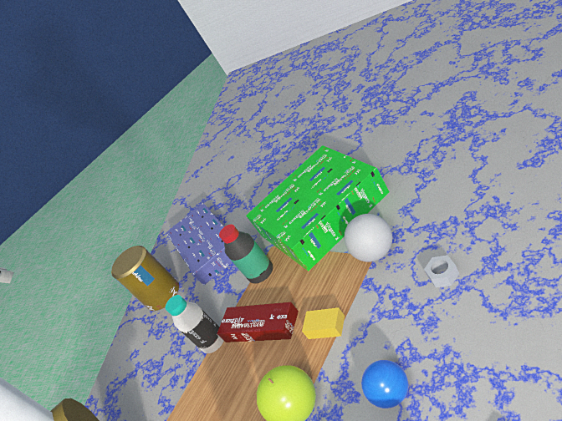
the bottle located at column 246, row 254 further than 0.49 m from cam Yes
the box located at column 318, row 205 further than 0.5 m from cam Yes
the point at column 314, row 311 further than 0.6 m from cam Yes
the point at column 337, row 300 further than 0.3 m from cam Yes
